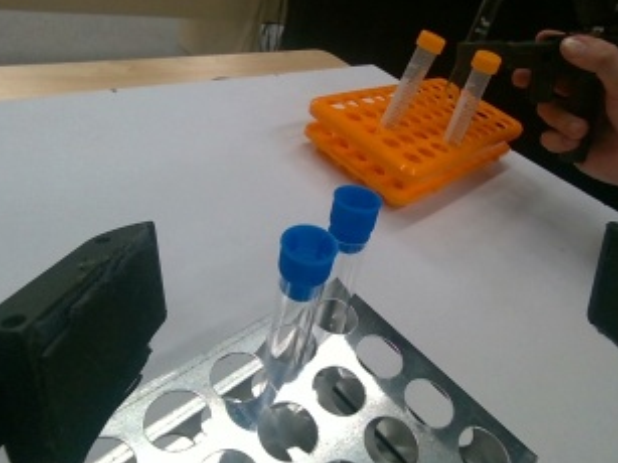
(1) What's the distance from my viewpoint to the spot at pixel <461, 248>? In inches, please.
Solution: Somewhere near 14.2 inches.
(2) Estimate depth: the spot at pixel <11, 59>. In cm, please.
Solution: 145.5 centimeters, roughly.
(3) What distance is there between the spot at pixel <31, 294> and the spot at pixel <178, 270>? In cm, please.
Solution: Around 20.9 centimeters.
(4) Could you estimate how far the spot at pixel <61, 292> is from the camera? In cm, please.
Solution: The camera is 6.4 centimeters from the spot at pixel <61, 292>.
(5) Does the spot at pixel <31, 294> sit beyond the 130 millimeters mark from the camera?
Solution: No
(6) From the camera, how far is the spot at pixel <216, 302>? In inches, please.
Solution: That's 10.2 inches.
